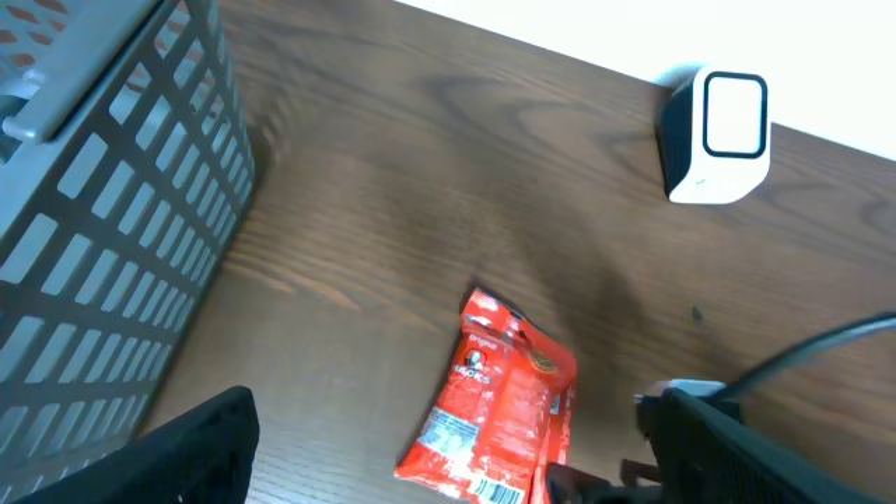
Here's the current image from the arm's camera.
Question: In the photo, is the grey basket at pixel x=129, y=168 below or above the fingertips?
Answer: above

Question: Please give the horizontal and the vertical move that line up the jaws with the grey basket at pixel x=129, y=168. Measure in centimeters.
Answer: left by 14.8 centimeters / up by 1.5 centimeters

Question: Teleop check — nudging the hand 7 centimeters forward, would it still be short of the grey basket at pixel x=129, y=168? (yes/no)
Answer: yes

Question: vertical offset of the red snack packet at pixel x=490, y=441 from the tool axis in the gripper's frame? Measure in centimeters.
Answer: down by 22.4 centimeters

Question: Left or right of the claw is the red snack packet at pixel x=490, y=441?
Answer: right

